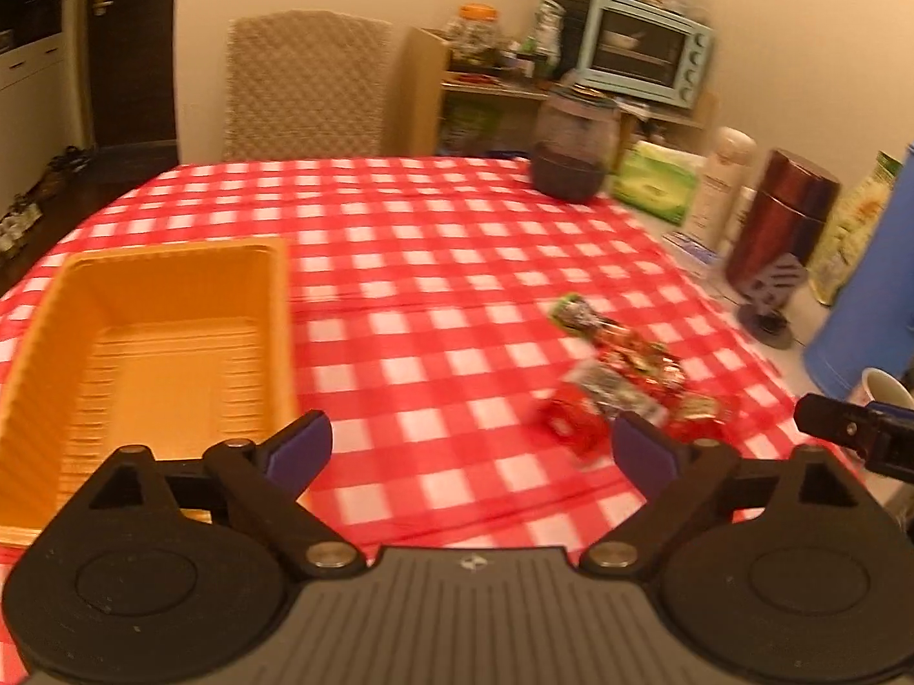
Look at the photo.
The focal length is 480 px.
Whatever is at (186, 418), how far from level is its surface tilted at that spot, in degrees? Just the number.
1
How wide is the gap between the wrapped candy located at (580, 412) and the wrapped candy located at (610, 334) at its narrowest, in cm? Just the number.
3.8
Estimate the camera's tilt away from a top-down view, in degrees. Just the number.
48
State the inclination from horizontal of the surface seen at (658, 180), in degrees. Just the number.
64
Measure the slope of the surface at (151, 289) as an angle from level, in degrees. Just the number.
76
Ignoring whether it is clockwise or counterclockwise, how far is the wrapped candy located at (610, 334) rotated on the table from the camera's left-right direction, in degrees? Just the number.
27
